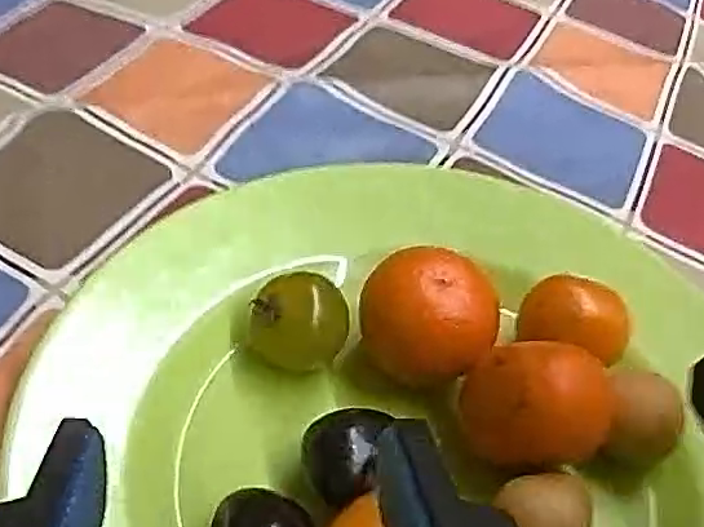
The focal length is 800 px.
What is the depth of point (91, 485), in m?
0.11
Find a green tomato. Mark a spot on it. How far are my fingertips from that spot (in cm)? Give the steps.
Where the fingertips would meet: pixel (240, 445), depth: about 13.1 cm
Green tomato: pixel (297, 330), depth: about 21.9 cm
Forward = object depth - fingertip depth = 21.9 - 13.1 = 8.8 cm
Right of the fingertips: about 1.6 cm
Down from the fingertips: about -0.9 cm
Distance = sqrt(forward^2 + right^2 + down^2) = sqrt(8.8^2 + 1.6^2 + (-0.9)^2) = 9.0 cm
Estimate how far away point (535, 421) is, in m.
0.18
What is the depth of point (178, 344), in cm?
22.5
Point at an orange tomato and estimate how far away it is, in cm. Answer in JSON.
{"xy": [576, 313], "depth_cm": 21.1}
